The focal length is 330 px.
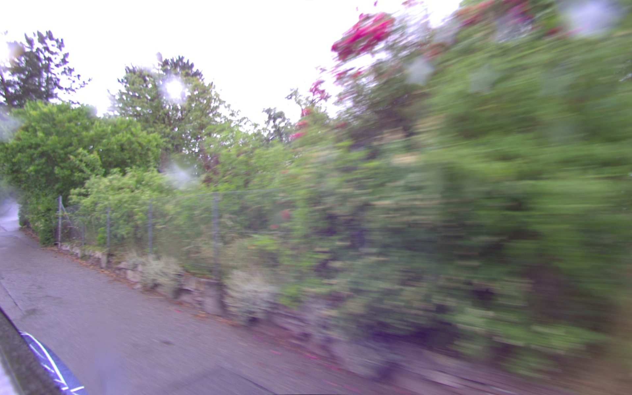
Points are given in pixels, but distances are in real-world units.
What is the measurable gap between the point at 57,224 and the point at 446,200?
12.5 m

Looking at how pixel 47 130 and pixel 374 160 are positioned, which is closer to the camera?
pixel 374 160

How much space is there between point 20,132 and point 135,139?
321 cm

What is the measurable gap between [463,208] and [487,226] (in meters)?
0.19

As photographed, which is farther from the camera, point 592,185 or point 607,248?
point 607,248

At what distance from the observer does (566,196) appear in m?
1.84

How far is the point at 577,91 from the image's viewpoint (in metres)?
2.11

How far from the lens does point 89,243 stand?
336 inches

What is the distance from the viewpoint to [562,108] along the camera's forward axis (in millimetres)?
2013

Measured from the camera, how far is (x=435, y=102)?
321 centimetres

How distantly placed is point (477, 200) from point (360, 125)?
2094 mm

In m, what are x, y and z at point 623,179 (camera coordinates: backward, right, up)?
(-1.50, 1.43, 0.08)

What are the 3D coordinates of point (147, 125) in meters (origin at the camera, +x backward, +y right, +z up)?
(-21.44, -10.69, 4.51)

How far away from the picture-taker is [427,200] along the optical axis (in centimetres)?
225

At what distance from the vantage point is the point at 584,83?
6.91 feet

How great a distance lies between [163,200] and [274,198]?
3.09m

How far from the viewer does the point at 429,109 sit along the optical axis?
10.7 ft

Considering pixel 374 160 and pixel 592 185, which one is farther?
pixel 374 160

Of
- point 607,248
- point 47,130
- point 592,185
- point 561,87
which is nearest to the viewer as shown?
point 592,185

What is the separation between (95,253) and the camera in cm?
783

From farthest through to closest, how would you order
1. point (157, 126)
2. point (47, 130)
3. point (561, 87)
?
1. point (157, 126)
2. point (47, 130)
3. point (561, 87)

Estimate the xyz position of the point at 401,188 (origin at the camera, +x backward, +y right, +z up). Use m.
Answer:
(-2.68, 0.73, 0.07)

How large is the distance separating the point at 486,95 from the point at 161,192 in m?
6.34
